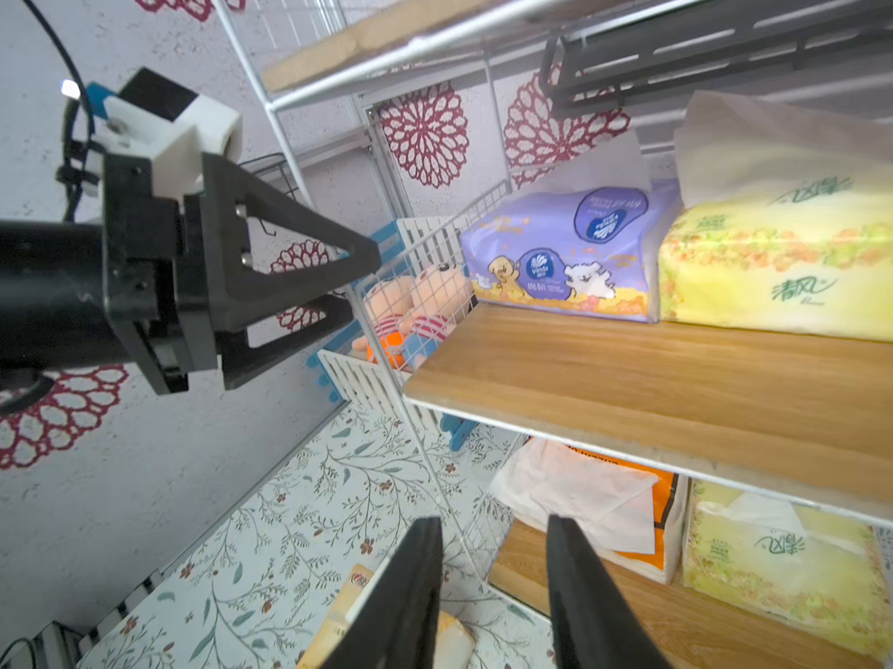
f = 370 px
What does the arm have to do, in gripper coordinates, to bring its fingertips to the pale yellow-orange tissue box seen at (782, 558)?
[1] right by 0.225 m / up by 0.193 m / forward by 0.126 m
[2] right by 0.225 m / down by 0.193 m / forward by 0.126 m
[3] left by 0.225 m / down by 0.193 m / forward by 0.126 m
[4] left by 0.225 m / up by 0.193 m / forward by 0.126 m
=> [2] right by 0.225 m / down by 0.193 m / forward by 0.126 m
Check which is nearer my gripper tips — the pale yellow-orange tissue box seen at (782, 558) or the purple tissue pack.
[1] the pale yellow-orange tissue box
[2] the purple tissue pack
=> [2] the purple tissue pack
